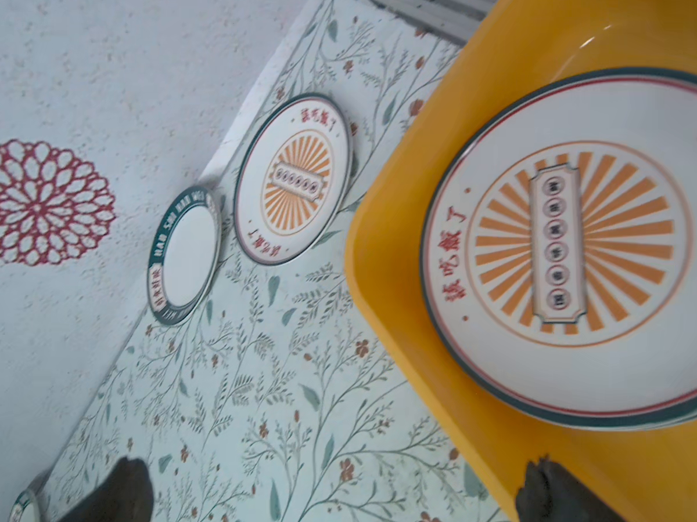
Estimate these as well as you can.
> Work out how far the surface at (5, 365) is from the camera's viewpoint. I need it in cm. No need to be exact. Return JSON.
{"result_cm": 58}
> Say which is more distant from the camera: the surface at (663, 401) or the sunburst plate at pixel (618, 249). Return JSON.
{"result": "sunburst plate at pixel (618, 249)"}
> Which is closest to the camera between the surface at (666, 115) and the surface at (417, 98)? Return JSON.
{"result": "surface at (666, 115)"}
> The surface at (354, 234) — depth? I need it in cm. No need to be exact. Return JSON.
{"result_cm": 26}
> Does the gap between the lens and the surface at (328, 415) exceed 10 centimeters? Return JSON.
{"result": true}
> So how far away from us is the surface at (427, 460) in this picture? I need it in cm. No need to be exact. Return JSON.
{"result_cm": 27}
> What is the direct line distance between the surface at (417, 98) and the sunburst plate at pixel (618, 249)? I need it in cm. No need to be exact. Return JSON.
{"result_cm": 21}
